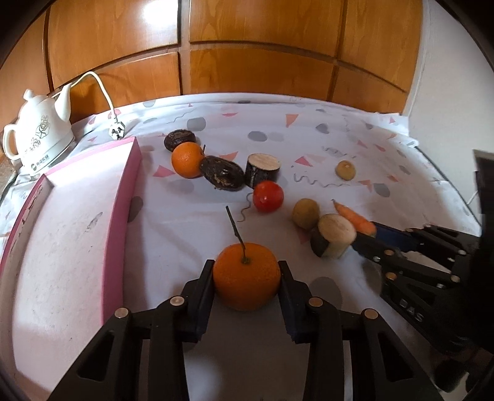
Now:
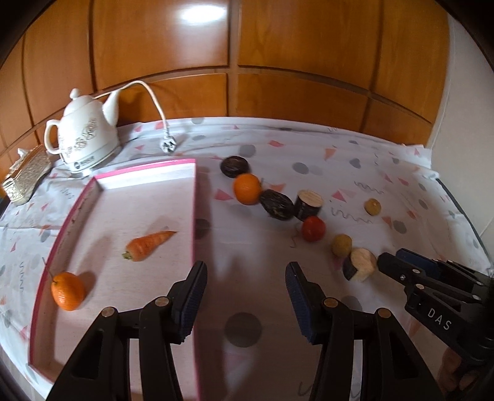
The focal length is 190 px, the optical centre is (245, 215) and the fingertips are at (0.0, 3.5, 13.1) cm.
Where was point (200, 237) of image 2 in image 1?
[131, 219]
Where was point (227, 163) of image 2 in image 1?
[170, 137]
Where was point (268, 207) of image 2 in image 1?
[208, 175]
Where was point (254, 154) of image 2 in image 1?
[204, 126]
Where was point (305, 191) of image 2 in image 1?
[257, 155]
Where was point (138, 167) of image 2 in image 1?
[81, 156]
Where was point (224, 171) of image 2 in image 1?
[167, 146]
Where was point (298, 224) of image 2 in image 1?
[250, 194]
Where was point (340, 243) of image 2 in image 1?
[303, 210]
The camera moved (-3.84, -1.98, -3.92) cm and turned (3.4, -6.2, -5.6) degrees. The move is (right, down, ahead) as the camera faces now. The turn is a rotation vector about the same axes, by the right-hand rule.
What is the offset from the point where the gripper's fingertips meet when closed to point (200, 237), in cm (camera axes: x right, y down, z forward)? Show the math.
Same point in image 1: (131, 219)
Lens distortion: too large to triangulate
Depth ≈ 20.1 cm
Right of the camera ≈ -4.9 cm
Down from the camera ≈ 2.4 cm
Offset = (right, down, depth) - fingertips = (-4.9, 2.4, 20.1) - (0.0, 3.5, 13.1) = (-4.9, -1.1, 7.0) cm
Is that point where the fingertips would close? no
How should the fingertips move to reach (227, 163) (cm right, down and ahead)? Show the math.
Same point in image 1: (170, 137)
Lens distortion: too large to triangulate
Depth ≈ 28.0 cm
Right of the camera = (x - centre x) × depth / focal length = (227 - 245) × 28.0 / 190 = -2.7 cm
Down from the camera = (y - centre y) × depth / focal length = (163 - 215) × 28.0 / 190 = -7.7 cm
Offset = (right, down, depth) - fingertips = (-2.7, -7.7, 28.0) - (0.0, 3.5, 13.1) = (-2.7, -11.2, 14.9) cm
Is that point where the fingertips would close? no
